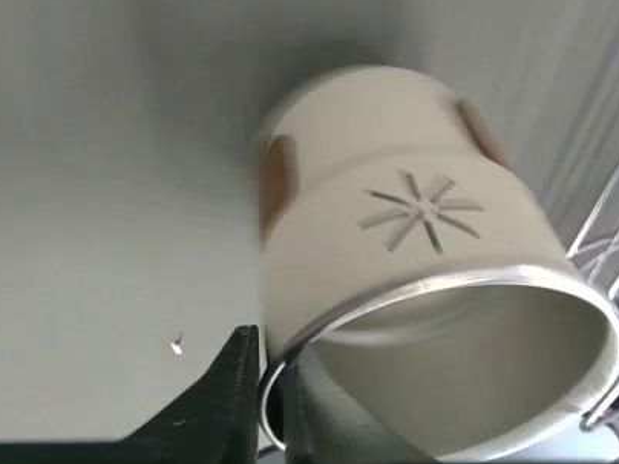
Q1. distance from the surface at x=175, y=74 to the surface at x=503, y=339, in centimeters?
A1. Estimated: 11.1 centimetres.

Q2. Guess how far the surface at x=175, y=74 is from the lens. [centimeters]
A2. Estimated at 15.6 centimetres.

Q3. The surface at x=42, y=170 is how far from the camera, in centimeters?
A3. Somewhere near 15.3 centimetres.

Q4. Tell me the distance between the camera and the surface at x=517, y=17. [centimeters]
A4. Roughly 20.5 centimetres from the viewpoint.

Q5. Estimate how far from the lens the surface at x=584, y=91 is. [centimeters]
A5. Estimated at 25.1 centimetres.

